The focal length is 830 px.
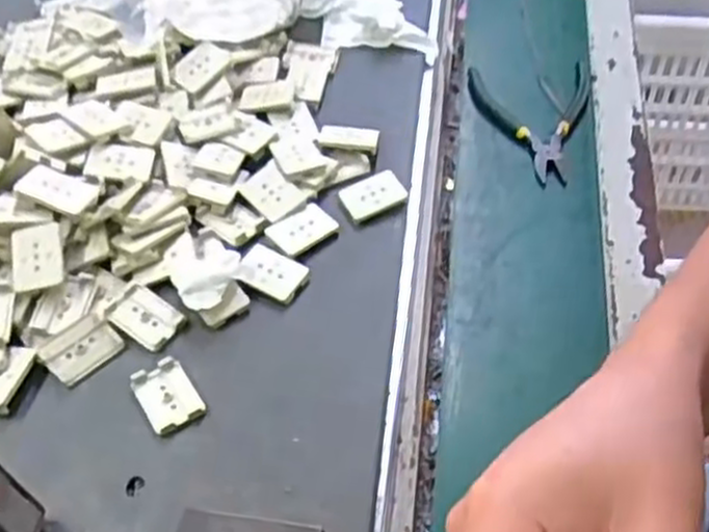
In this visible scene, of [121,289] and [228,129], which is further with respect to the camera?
[228,129]

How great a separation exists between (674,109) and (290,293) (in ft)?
2.254

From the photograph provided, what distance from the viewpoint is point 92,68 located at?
0.579 metres

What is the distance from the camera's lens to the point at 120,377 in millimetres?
453

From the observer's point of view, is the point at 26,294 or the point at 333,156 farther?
the point at 333,156

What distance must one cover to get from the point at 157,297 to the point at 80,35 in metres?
0.224

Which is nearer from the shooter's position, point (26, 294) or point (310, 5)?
point (26, 294)

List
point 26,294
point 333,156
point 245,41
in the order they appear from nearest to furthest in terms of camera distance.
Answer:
1. point 26,294
2. point 333,156
3. point 245,41

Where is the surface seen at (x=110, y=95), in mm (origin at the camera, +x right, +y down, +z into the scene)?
(-153, -107, 560)

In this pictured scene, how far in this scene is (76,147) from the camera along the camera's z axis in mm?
526

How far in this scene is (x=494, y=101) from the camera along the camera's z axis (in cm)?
61.3

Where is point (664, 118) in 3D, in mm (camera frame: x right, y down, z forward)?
(379, -180, 992)

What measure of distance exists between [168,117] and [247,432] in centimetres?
22.2

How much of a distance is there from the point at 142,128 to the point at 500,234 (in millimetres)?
235

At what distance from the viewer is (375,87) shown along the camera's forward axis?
1.953 ft

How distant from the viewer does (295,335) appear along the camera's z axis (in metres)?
0.470

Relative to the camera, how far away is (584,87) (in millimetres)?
635

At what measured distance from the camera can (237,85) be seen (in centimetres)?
59.1

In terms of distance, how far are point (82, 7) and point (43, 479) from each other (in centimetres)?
35.8

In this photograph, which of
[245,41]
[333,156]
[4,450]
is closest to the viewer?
[4,450]

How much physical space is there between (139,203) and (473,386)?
0.741 feet

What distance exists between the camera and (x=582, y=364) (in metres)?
0.501

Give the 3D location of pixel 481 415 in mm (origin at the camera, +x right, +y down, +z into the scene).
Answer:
(75, 88, 479)
